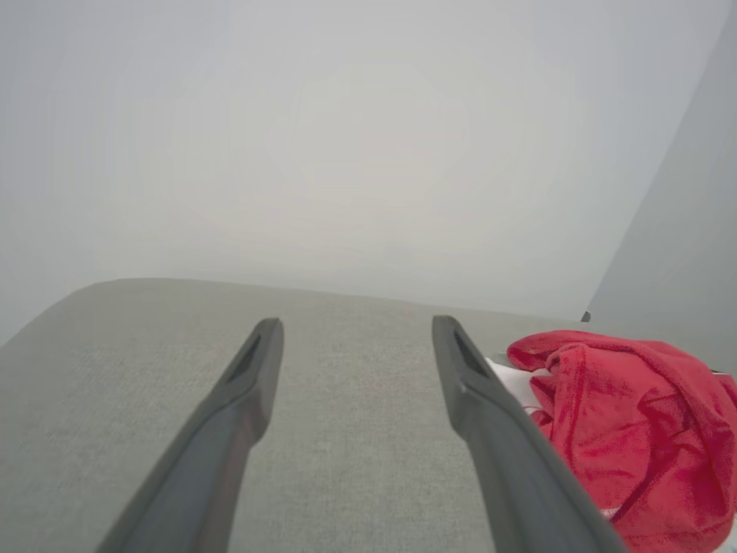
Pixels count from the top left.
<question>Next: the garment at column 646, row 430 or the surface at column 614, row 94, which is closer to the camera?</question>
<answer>It's the garment at column 646, row 430.</answer>
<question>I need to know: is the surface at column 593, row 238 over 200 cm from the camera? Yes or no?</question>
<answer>no</answer>
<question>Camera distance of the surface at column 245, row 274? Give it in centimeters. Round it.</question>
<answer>I'd say 70 cm.</answer>
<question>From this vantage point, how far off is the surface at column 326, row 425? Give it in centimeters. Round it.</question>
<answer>I'd say 29 cm.</answer>
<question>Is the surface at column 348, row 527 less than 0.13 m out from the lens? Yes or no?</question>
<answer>no</answer>
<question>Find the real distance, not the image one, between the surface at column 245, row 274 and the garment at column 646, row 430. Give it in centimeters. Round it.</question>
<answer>~62 cm</answer>
